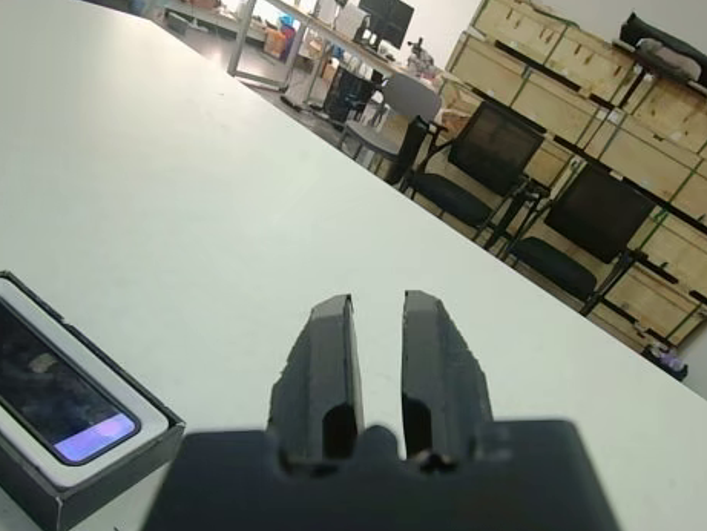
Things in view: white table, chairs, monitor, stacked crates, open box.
Query: Work out how far the box located at (111, 487) is from the camera's viewpoint.
Result: approx. 0.15 meters
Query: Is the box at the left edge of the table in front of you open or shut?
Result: The box is open, with its contents showing.
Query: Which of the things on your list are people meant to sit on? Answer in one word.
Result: Chairs.
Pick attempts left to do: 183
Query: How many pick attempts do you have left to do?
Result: 183 pick attempts
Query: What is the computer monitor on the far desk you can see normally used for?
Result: It is normally used for displaying images and text from a computer.
